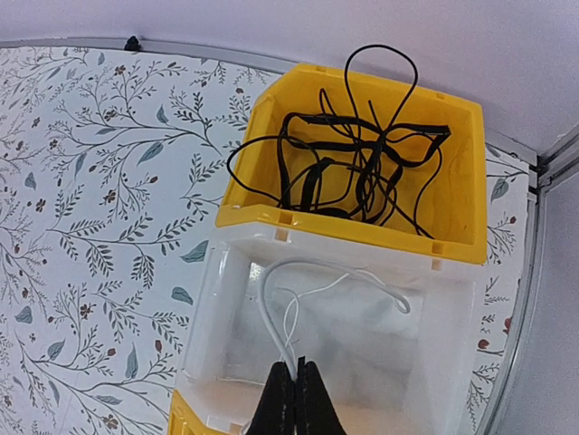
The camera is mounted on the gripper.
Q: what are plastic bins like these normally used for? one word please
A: storage
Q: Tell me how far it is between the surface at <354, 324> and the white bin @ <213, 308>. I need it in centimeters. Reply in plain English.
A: That's roughly 10.5 cm.
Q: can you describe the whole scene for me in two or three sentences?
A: a yellow plastic bin full of tangled black cables sits next to a white bin with white cable in it, and part of another yellow bin shows at the bottom. they're on a white surface printed with leafy branches and small flowers. a dark gripper reaches in from the bottom edge over the white cable.
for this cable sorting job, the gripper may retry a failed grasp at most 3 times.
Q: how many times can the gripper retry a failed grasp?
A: at most 3 times
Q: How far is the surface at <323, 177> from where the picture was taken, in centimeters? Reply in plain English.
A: Maybe 25.9 cm.
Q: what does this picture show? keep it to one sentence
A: a dark gripper over a white bin with white cable inside, beside a yellow bin of black cables on a leafy patterned surface.
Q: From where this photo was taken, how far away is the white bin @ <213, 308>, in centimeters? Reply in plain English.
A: Roughly 18.9 cm.
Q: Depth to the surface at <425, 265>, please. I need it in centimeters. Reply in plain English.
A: Looks like 16.0 cm.
